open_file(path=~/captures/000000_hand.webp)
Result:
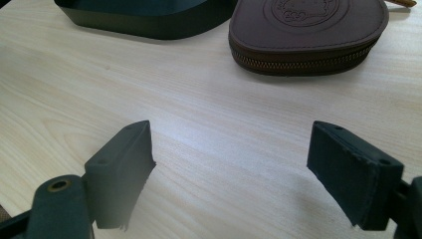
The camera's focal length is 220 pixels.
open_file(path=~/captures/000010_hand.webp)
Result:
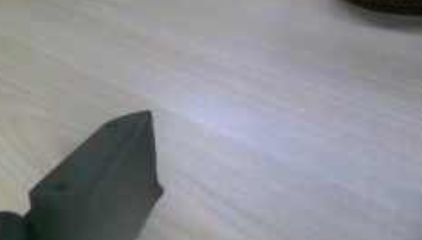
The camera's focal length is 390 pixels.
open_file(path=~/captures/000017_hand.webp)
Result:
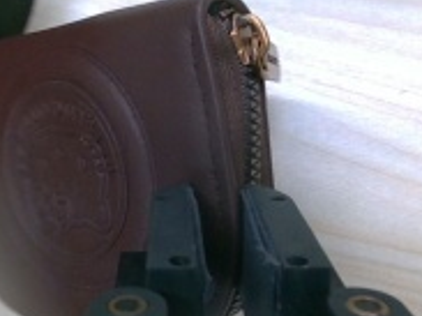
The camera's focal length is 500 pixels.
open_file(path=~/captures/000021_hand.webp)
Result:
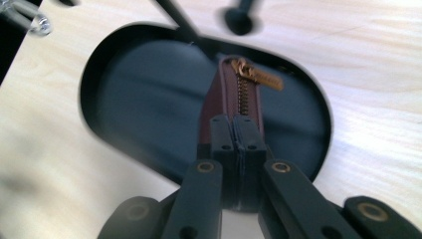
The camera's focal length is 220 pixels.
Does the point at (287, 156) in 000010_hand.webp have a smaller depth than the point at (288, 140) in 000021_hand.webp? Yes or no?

Yes

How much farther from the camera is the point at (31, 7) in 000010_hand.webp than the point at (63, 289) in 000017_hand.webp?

11.4 centimetres

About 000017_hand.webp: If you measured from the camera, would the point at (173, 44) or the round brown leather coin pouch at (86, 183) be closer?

The point at (173, 44)

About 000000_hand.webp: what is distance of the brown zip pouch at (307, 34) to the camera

Around 14.9 centimetres

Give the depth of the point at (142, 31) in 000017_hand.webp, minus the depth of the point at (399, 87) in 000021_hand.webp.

-8.0 centimetres

